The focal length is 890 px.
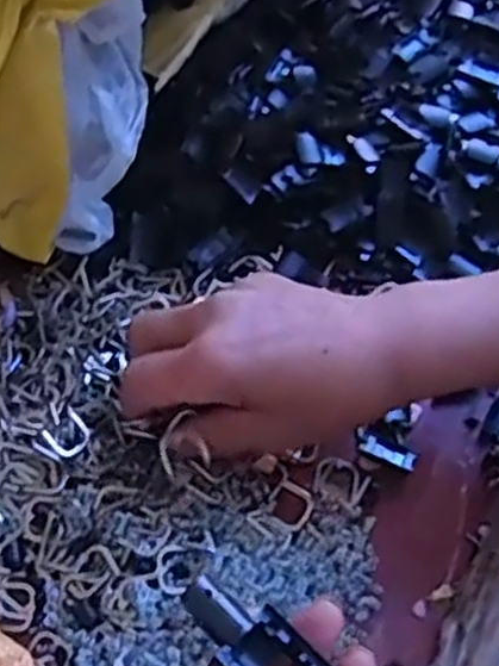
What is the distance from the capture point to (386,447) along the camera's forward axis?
0.39 meters

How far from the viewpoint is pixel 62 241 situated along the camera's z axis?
1.336 feet

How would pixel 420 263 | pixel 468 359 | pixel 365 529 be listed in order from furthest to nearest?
1. pixel 420 263
2. pixel 365 529
3. pixel 468 359

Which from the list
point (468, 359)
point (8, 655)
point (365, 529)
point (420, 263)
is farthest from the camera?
point (420, 263)

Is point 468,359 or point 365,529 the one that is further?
point 365,529

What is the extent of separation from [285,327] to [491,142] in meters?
0.18

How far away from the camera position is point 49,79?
317 mm

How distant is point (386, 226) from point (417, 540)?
14.6 cm

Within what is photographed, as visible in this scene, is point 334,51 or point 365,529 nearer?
point 365,529

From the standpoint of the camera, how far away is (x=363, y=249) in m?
0.42

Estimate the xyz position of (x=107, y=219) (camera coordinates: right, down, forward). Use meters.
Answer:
(-0.065, -0.052, 0.405)

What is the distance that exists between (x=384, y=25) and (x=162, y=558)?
0.30 meters

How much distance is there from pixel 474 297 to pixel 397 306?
1.10 inches

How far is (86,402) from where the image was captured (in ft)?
1.24

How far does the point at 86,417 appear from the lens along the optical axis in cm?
37.3

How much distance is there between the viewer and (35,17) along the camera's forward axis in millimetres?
290

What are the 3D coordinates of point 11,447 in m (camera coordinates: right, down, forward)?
(-0.099, 0.047, 0.362)

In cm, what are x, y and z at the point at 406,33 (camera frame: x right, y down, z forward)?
(8.1, -15.4, 46.3)

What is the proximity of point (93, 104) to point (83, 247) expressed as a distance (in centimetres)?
7.7

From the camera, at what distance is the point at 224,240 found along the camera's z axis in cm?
41.3

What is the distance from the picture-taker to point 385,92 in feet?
1.45

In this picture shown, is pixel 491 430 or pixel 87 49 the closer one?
pixel 87 49

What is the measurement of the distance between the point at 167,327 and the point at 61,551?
0.322ft
